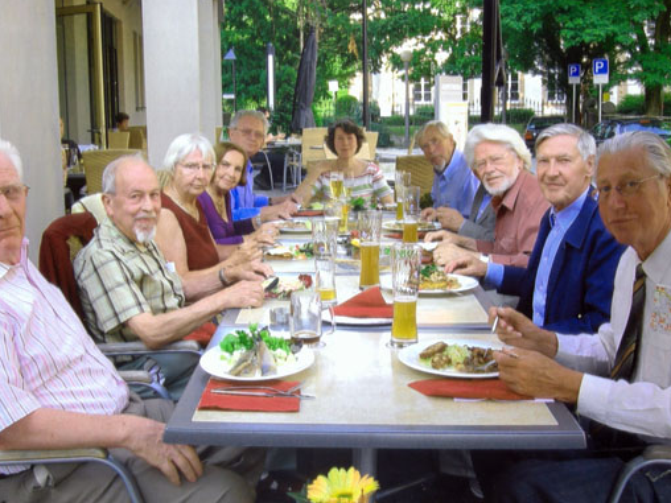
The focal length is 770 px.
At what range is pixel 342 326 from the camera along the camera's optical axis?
2408 millimetres

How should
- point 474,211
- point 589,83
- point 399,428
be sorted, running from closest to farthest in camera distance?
point 399,428 < point 474,211 < point 589,83

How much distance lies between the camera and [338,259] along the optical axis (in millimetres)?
3645

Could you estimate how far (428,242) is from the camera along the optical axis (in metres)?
4.08

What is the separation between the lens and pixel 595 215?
2653 mm

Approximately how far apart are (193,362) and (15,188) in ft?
3.37

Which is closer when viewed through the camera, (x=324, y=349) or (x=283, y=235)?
(x=324, y=349)

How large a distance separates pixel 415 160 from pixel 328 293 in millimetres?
5301

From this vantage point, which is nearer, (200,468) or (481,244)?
(200,468)

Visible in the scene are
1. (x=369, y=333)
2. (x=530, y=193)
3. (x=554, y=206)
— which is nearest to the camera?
(x=369, y=333)

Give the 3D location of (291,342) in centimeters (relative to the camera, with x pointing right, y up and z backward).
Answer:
(-12, -25, -212)

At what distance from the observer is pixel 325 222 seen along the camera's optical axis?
3.08 meters

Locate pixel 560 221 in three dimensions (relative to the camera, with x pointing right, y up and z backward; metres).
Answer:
(0.86, 0.12, -2.95)

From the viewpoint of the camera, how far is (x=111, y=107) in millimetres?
13870

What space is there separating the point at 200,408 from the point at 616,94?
136 ft

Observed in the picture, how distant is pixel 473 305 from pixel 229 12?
24.0 meters

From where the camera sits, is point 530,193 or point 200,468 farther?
point 530,193

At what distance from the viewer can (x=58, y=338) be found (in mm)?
2089

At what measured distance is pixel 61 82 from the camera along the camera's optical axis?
12072 mm

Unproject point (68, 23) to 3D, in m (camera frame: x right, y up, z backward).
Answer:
(-4.18, 3.57, -11.81)

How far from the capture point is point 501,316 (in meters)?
2.25

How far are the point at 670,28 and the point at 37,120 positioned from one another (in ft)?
82.3

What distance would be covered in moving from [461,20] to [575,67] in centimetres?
943
